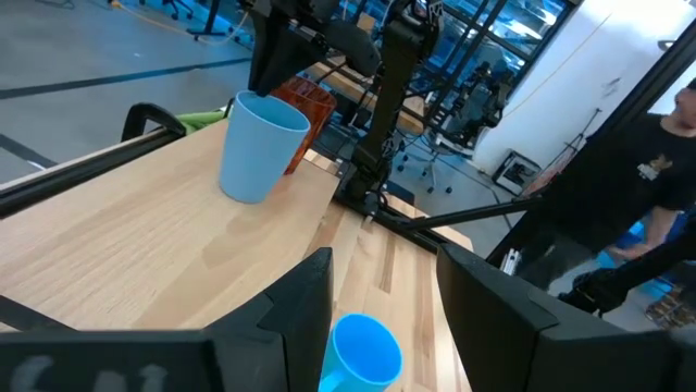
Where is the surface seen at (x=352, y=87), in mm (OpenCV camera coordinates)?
(8, -675, 2119)

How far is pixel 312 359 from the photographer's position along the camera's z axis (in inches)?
3.04

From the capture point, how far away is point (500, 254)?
2.716 feet

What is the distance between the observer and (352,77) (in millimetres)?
2170

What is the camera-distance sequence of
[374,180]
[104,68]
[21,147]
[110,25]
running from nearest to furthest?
[374,180] < [21,147] < [104,68] < [110,25]

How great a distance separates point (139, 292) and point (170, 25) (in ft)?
17.133

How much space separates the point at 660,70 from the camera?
0.609 metres

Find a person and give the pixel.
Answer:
[642, 186]

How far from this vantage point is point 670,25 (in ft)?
15.350

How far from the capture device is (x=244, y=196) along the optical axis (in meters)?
0.381

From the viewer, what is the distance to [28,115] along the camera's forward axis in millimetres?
1925

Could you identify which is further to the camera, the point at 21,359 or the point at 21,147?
the point at 21,147

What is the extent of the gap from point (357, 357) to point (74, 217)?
0.327 metres

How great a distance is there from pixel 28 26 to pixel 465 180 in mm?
5067

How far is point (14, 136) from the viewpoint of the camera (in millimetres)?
1752

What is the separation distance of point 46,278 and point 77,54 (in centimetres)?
338.1

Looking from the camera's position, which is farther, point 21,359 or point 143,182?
point 143,182

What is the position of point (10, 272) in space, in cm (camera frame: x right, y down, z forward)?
(-20.9, 4.5, 21.4)
